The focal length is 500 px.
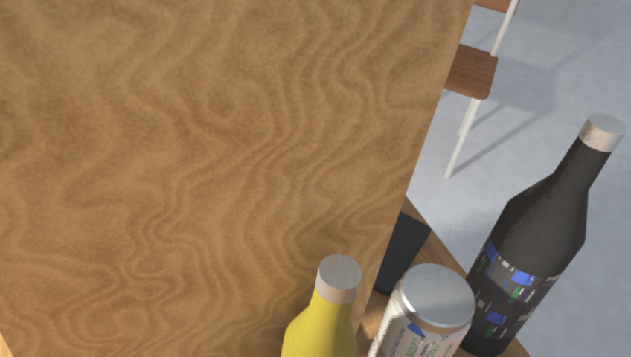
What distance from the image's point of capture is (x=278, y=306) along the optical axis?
1.408 feet

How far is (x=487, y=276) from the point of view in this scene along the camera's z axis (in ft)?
1.66

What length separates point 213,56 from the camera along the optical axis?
0.25 m

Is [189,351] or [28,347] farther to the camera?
[189,351]

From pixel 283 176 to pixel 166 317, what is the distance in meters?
0.16

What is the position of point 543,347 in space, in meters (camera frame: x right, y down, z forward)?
(0.775, 0.575, 1.699)

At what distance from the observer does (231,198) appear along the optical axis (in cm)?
32.5

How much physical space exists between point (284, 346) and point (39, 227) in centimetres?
20.0

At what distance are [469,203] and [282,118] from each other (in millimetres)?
2038

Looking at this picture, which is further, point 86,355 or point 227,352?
point 227,352

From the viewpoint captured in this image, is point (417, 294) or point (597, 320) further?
point (597, 320)

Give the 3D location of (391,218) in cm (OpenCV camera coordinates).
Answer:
(6.0, 3.1, 39.4)

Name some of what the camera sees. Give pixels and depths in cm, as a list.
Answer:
- bottle [536, 240]: 44.8 cm
- jar [425, 314]: 43.6 cm

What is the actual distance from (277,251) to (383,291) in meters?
0.27

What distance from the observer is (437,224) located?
2.07m

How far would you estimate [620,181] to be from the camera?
247.7 centimetres

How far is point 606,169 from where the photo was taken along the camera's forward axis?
254.2 cm

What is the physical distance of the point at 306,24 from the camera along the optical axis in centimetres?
25.8
